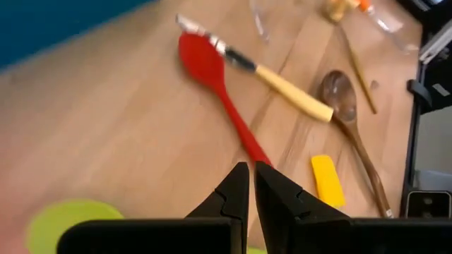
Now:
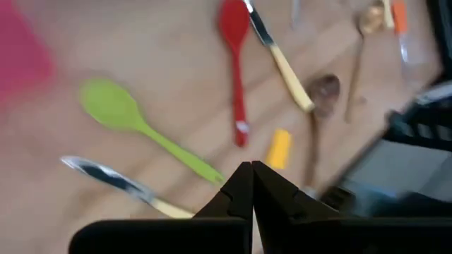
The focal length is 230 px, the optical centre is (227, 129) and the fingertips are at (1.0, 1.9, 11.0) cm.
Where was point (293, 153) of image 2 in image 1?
[346, 177]
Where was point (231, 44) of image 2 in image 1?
[213, 88]
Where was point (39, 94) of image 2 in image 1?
out of view
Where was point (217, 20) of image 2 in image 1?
[184, 67]
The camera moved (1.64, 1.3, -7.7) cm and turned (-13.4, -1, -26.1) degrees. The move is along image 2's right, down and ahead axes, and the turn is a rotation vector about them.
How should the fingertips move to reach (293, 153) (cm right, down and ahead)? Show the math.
In image 1: (346, 177)
Lens distortion: small
Without the rotation = (346, 177) rotated by (13.4, 1, 26.1) degrees = (325, 171)
Disparity in x = 325 - 293 = 32 px
Pixels from centre = 325 - 227 = 98 px
Depth = (focal length × move right - pixels from centre × move ahead) / disparity = (230 × 1.64 - 98 × (-7.7)) / 32 = (377.2 - (-754.6)) / 32 = 1131.8 / 32 = 35.4 cm
Right of the camera = (x - centre x) × depth / focal length = (293 - 227) × 35.4 / 230 = 10.2 cm
Down from the camera = (y - centre y) × depth / focal length = (153 - 129) × 35.4 / 230 = 3.7 cm
From the fingertips = (right, down, depth) - fingertips = (10.2, 3.7, 35.4) - (1.0, 1.9, 11.0) = (9.2, 1.8, 24.4) cm
Would closing now pinch that exact spot? no
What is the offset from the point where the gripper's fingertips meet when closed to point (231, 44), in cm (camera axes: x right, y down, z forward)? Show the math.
In image 1: (213, 88)
Lens distortion: small
Without the rotation = (213, 88) rotated by (13.4, 1, 26.1) degrees = (250, 30)
Disparity in x = 250 - 231 = 19 px
Pixels from centre = 250 - 227 = 23 px
Depth = (focal length × move right - pixels from centre × move ahead) / disparity = (230 × 1.64 - 23 × (-7.7)) / 19 = (377.2 - (-177.1)) / 19 = 554.3 / 19 = 29.2 cm
Right of the camera ≈ 0.4 cm
Down from the camera ≈ -10.9 cm
From the fingertips = (right, down, depth) - fingertips = (0.4, -10.9, 29.2) - (1.0, 1.9, 11.0) = (-0.6, -12.8, 18.2) cm
Would closing now pinch that exact spot? no
